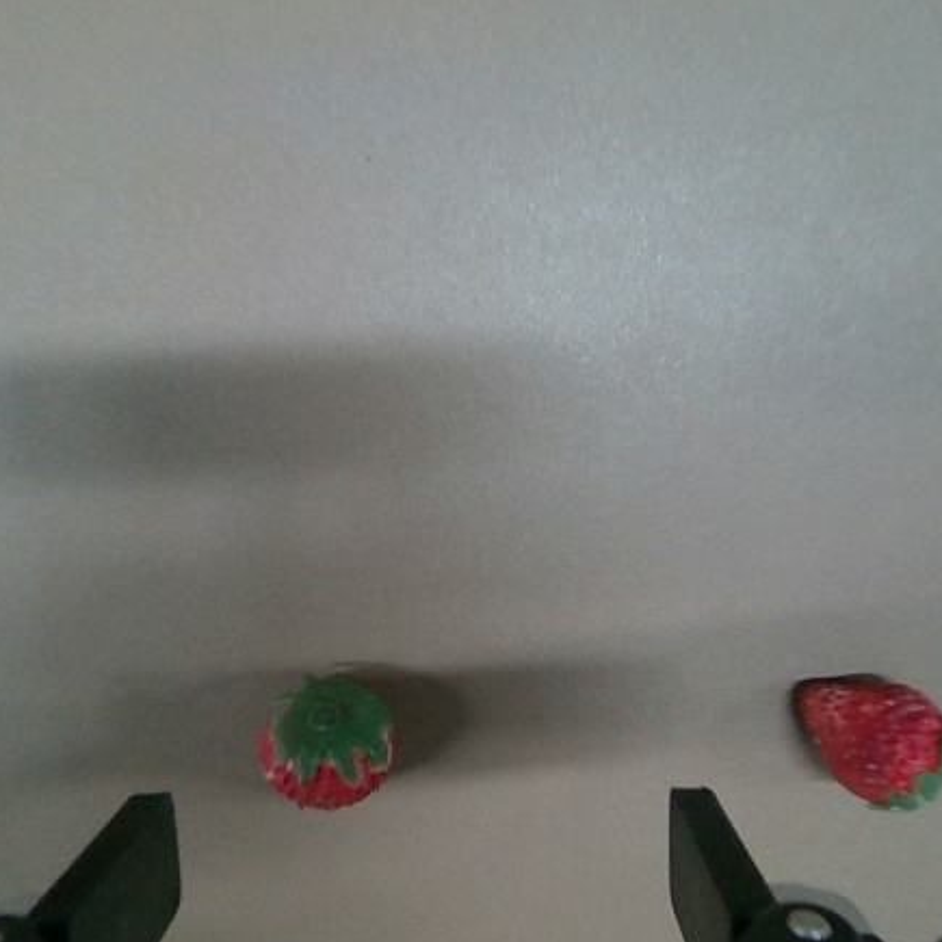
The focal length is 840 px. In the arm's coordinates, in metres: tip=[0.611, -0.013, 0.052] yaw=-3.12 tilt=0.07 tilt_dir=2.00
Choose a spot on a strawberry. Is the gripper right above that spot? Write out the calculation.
Strawberry: pixel (328, 737)
Spot straight below the gripper: (430, 693)
Gap right in the image: about -0.024 m
Gap up in the image: about -0.003 m
Image right, in the arm's axes = (cos(yaw), sin(yaw)) = (cos(-3.12), sin(-3.12)) = (-1.000, -0.022)
Image up, in the arm's axes = (-sin(yaw), cos(yaw)) = (0.022, -1.000)
Move = gap right * image right + gap up * image up = -0.024 * (-1.000, -0.022) + (-0.003) * (0.022, -1.000) = (0.024, 0.004) m
New position = tip + move = (0.611, -0.013) + (0.024, 0.004) = (0.635, -0.009) m
Length of the move = sqrt(0.024^2 + 0.004^2) = 0.024 m
Lined up (within 0.02 m)? 0.024 >= 0.02, so no
